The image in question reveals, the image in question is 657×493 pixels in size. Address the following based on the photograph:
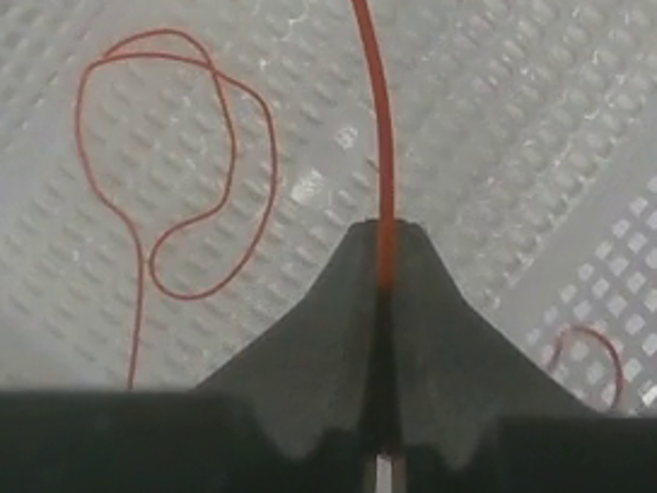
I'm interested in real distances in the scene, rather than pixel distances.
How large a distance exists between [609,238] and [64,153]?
8.41 inches

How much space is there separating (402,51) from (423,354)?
27.4 centimetres

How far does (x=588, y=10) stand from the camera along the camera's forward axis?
1.114 ft

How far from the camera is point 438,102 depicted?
0.35 metres

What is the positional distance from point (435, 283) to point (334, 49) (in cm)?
25.2

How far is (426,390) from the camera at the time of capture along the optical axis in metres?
0.08

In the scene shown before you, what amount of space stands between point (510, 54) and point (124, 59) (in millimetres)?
147

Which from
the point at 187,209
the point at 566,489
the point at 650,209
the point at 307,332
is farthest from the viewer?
the point at 187,209

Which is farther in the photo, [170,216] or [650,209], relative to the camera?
[170,216]

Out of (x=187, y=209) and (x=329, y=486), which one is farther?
(x=187, y=209)

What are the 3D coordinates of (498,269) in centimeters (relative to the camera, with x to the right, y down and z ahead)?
(6.6, 0.8, 36.5)

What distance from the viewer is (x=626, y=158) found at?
0.35 meters

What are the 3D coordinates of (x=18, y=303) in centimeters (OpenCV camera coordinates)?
(-12.3, 2.2, 39.0)

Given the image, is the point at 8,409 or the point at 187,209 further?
the point at 187,209

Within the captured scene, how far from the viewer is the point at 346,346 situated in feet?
0.30

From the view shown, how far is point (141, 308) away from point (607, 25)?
0.695ft

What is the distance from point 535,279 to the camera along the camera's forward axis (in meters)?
0.36

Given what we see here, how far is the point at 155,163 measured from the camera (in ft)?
1.21

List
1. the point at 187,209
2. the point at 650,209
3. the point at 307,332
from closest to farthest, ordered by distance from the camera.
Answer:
the point at 307,332 < the point at 650,209 < the point at 187,209

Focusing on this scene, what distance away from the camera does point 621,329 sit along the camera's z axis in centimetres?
33.5

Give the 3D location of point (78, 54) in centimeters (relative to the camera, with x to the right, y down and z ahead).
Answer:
(-9.4, -7.2, 35.4)

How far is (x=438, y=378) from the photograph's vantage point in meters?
0.08

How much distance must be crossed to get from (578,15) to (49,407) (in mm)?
335
